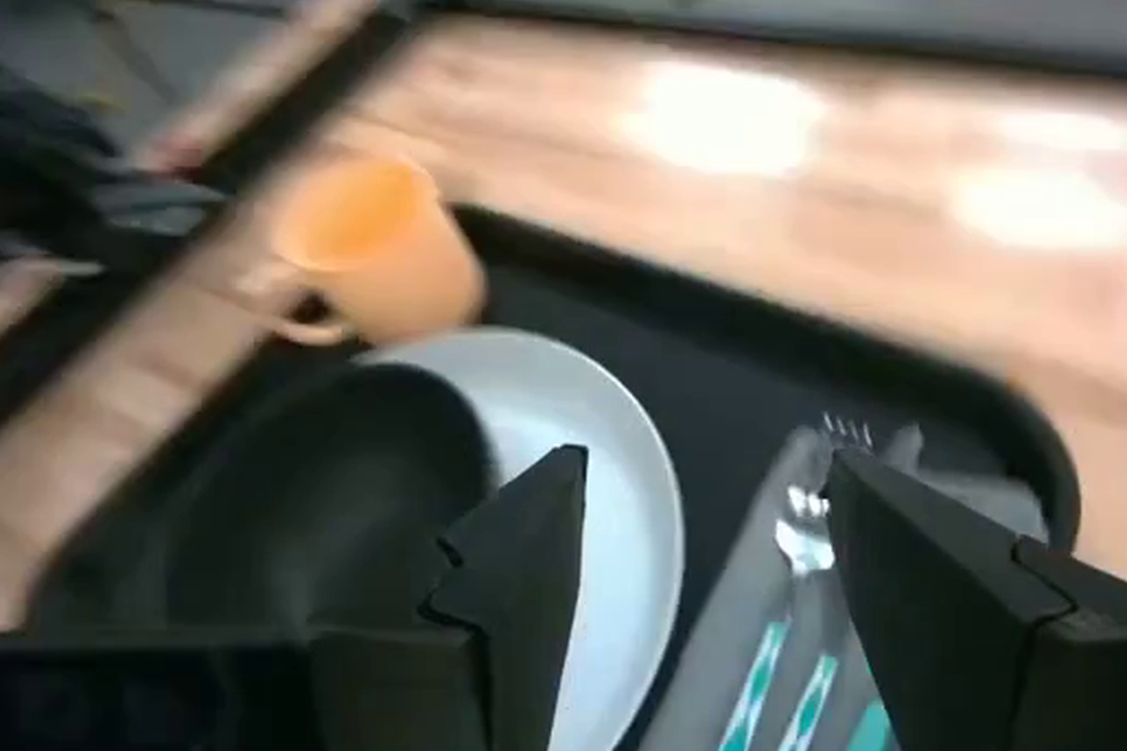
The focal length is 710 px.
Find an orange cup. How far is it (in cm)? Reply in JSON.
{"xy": [390, 301], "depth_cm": 38.9}
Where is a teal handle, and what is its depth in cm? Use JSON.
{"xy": [740, 728], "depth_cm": 27.4}
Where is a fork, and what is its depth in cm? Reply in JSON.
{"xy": [799, 530], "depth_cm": 31.4}
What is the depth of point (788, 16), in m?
0.53
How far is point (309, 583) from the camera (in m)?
0.33
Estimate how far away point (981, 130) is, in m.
0.44
